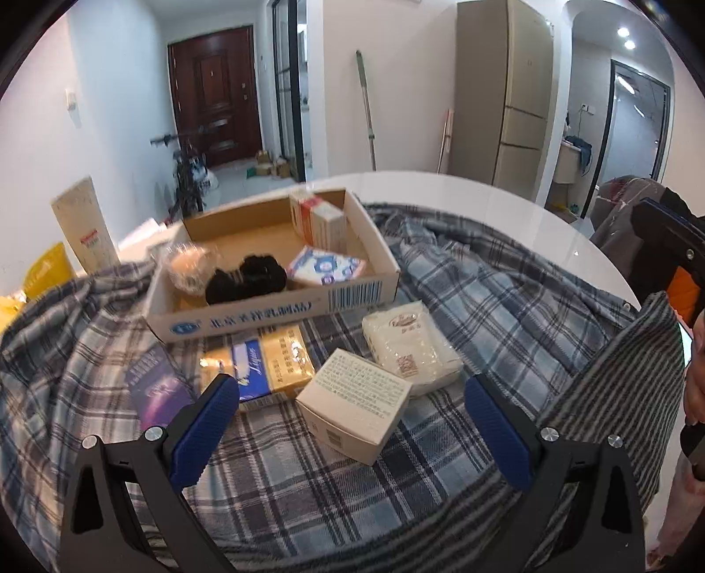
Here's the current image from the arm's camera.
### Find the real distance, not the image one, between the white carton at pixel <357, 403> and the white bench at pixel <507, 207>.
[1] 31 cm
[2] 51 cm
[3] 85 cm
[2] 51 cm

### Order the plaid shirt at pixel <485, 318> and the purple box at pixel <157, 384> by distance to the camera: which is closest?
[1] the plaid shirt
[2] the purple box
[2] the purple box

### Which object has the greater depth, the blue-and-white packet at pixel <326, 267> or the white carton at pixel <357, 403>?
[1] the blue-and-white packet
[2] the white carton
[1] the blue-and-white packet

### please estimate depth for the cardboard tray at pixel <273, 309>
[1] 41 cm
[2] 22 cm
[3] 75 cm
[2] 22 cm

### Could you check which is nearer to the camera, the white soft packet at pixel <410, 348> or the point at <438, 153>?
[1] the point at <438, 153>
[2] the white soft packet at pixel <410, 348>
[2] the white soft packet at pixel <410, 348>

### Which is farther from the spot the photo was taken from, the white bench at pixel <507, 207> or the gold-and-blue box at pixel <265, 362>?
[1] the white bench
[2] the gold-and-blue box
[1] the white bench

